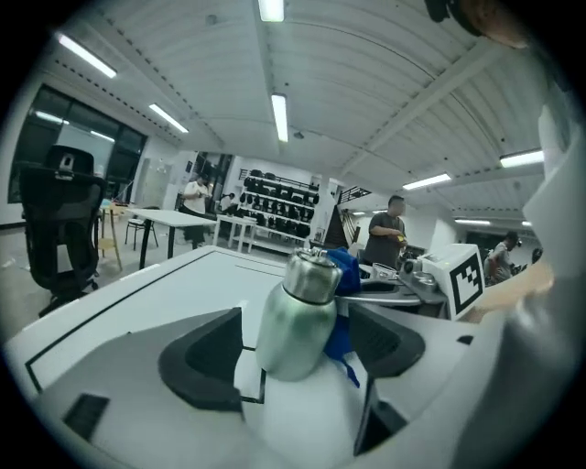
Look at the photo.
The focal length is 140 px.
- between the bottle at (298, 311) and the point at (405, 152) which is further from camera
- The point at (405, 152)
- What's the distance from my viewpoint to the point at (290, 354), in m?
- 0.10 m
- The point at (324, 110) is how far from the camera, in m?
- 1.72 m
